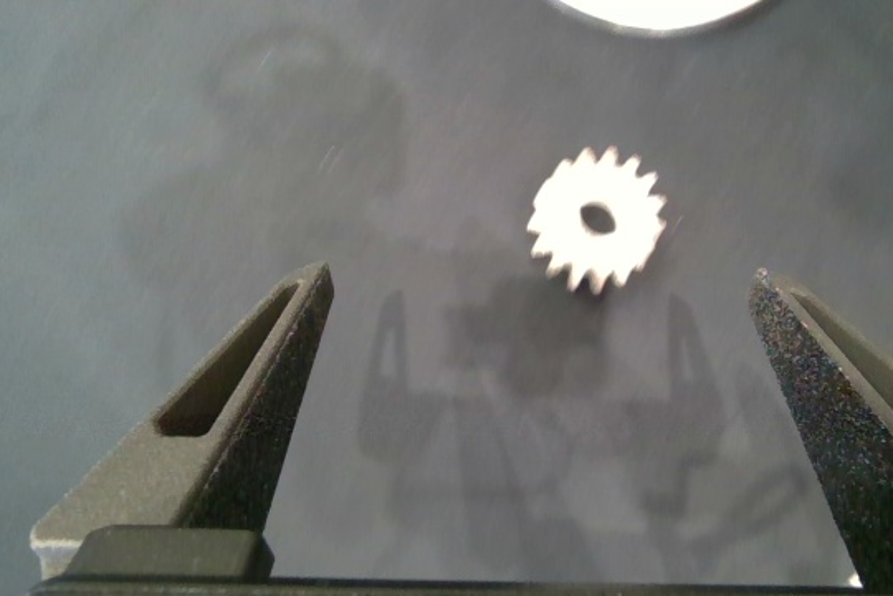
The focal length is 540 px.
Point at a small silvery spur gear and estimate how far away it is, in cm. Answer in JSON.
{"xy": [589, 182], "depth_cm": 17.6}
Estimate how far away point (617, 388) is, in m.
0.203
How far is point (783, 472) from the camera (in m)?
0.204
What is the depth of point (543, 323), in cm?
20.2
